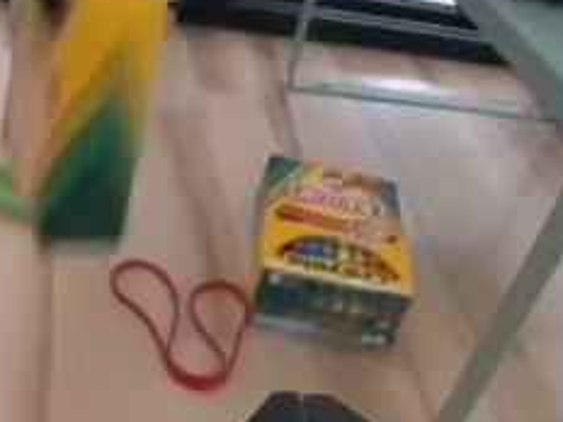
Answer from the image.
- What distance is point (103, 333) from the camera at? Report lengths in cm. Format: JSON
- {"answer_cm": 33.4}
- Estimate depth: point (323, 187). Report lengths in cm. Format: JSON
- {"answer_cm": 41.9}
- From where the camera sits, does point (476, 386) lie nearer than point (464, 95)? Format: JSON
- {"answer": true}
- What's the camera's distance to point (217, 311)? Report lengths in cm. Format: JSON
- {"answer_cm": 36.3}
- How far into the scene is point (103, 112), counting from the camera? Report lengths in cm. Format: JSON
- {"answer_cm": 23.2}
- i need the depth for point (311, 158)
Report lengths in cm. Format: JSON
- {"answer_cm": 49.7}
